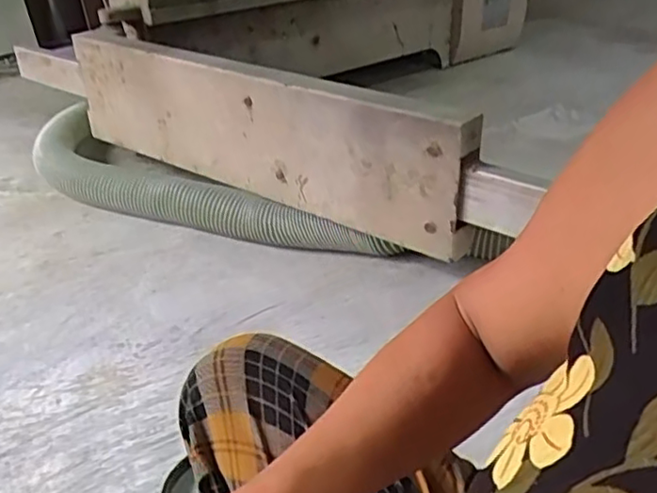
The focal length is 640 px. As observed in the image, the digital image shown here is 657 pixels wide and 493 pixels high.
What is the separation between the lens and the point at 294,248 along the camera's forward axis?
1.314 m

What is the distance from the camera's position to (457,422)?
0.396 metres

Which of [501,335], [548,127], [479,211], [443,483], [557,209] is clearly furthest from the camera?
[548,127]

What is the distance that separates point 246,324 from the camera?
1.118 meters

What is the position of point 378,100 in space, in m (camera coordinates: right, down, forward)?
(0.086, -0.250, 1.095)

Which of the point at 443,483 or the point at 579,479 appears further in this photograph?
the point at 443,483

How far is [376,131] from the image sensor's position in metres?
1.067

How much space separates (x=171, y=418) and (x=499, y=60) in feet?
6.140

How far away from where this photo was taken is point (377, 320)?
1118 millimetres

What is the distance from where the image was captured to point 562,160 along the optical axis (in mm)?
1763

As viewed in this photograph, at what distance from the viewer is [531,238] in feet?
1.117

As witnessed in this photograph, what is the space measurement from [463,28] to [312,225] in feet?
3.781

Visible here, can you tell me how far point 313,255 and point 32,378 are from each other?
0.555 meters

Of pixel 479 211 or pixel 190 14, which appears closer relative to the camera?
pixel 479 211

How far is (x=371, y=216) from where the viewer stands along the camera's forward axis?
114.4 centimetres

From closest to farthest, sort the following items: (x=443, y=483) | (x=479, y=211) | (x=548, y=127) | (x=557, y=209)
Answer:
(x=557, y=209), (x=443, y=483), (x=479, y=211), (x=548, y=127)

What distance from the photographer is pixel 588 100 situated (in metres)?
1.838

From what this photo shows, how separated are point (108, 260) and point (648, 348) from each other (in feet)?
3.972

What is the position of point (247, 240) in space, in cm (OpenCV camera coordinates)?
(-17.3, -1.2, 135.7)

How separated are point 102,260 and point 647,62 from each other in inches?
63.94

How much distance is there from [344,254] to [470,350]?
2.939ft

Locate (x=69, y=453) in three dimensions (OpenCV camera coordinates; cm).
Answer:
(-35.2, 28.1, 87.7)

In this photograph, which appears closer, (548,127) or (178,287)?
(178,287)
